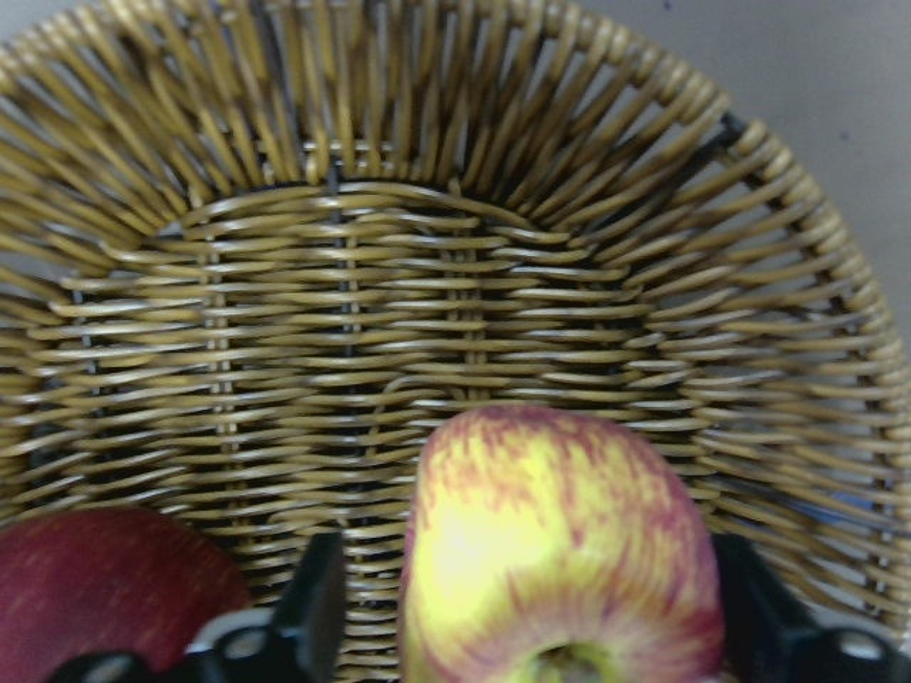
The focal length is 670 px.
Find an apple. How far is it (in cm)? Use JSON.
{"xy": [561, 565], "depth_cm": 11.3}
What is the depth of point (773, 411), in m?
0.170
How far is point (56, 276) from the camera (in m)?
0.165
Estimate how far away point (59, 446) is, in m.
0.176
